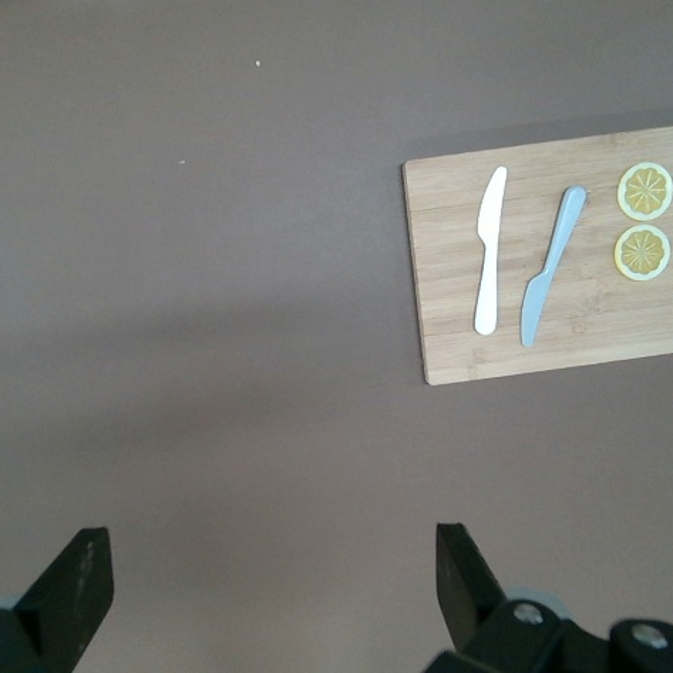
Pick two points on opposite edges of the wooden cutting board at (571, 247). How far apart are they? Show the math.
True size ≈ 23.6 cm
Edges: (558, 142), (587, 363)
Size in pixels = √((587 - 558)² + (363 - 142)²) = 223 px
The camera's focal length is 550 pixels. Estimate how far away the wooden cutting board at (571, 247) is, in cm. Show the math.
Distance = focal length · true size / size in pixels = 550 · 23.6 / 223 = 58.2 cm
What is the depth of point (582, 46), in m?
0.56
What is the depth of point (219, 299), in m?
0.59
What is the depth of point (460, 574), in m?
0.12
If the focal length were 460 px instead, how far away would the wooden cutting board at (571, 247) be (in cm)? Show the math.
Distance = focal length · true size / size in pixels = 460 · 23.6 / 223 = 48.7 cm
